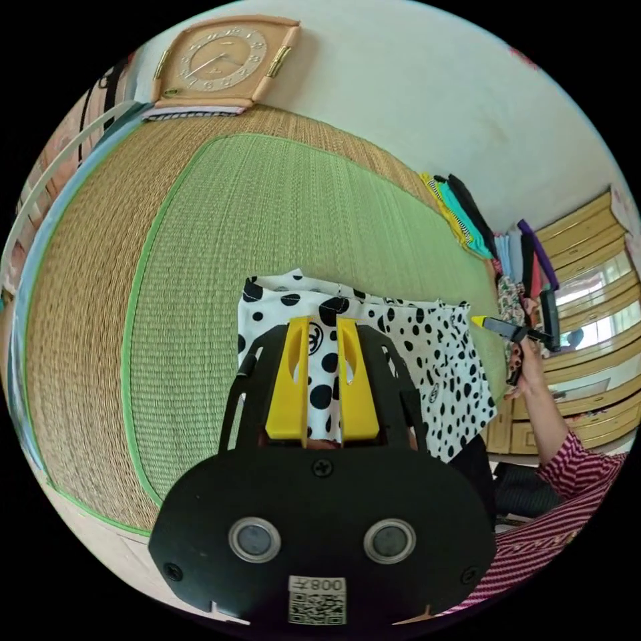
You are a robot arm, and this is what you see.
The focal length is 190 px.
Operator: Who's farther from the camera here, the surface at (291, 165) or the surface at (177, 387)?
Robot: surface at (291, 165)
Operator: What is the distance between the camera and the surface at (387, 207)? Measure in centimetres. Number only.
Robot: 46.7
Operator: Find out if the surface at (345, 157) is farther than 25 centimetres from the camera
Answer yes or no.
Robot: yes
Operator: Based on this photo, what's the distance between the surface at (272, 181) and the surface at (291, 165)? Measure in centimetres. Number only.
Robot: 9.3
Operator: Could you check which is nearer to the camera, the surface at (272, 181) or the surface at (453, 191)?
Robot: surface at (272, 181)
Operator: What's the length of the vector from the surface at (453, 191) to the surface at (345, 157)? Measure in centimetres. Number only.
Robot: 59.4
